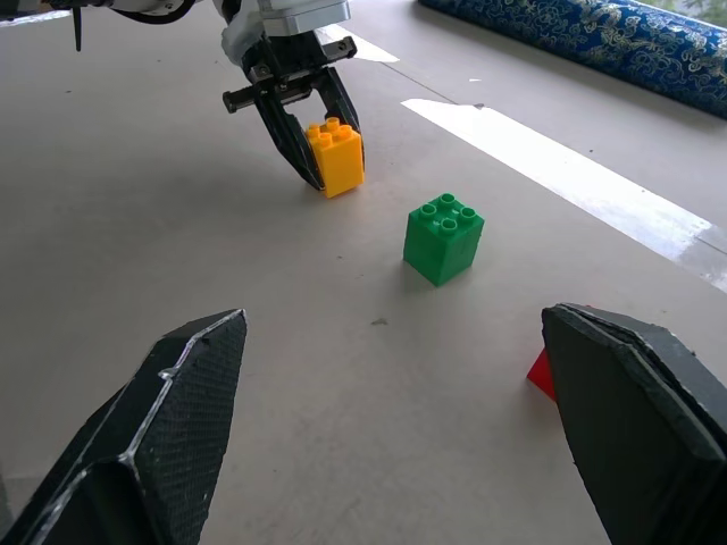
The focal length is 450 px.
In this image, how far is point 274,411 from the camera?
0.21 m

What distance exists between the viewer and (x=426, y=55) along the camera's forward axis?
0.46 metres

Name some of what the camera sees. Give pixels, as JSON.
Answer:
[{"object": "red cube", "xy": [544, 374]}]

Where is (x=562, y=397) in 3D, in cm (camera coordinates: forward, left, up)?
(9.0, -4.1, -2.5)

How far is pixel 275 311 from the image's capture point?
9.77 inches

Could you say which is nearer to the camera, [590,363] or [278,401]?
[590,363]

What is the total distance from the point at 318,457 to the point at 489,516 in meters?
0.07

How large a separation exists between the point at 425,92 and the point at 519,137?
10.0cm

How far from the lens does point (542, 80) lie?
16.60 inches

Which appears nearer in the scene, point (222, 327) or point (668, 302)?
point (222, 327)

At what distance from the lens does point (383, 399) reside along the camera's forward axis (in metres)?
0.21

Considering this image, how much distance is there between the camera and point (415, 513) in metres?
0.18

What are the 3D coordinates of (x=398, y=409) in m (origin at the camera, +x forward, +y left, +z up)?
(0.211, -0.019, -0.064)

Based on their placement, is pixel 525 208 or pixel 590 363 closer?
pixel 590 363

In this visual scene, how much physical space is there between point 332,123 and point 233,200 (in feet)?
0.28

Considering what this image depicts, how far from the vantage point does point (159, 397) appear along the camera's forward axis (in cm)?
6.4

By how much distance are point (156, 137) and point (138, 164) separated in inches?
1.31

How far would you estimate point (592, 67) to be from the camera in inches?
16.92
